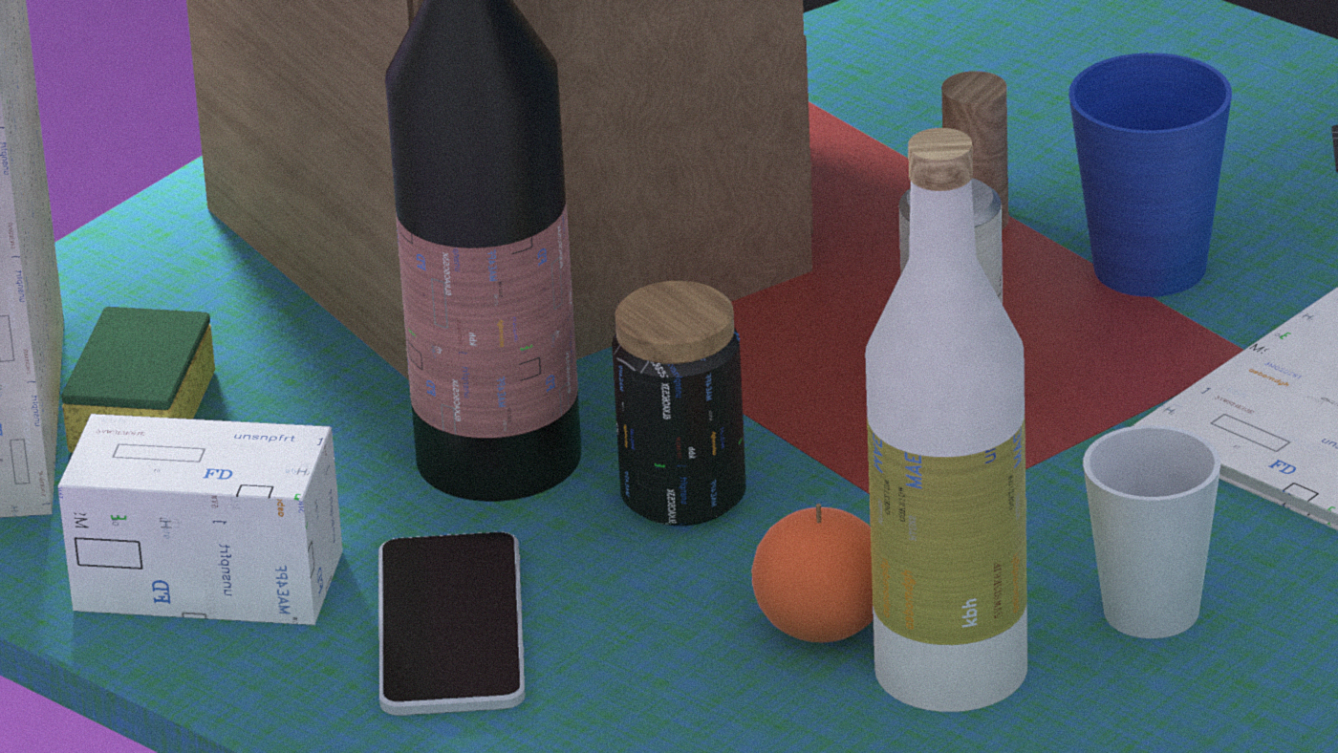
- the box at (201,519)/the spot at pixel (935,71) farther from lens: the spot at pixel (935,71)
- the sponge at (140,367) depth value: 9.9 ft
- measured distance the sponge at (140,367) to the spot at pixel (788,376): 1.1 ft
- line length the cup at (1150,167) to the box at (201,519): 1.9 ft
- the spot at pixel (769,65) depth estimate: 10.0 ft
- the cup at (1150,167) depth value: 10.0 ft
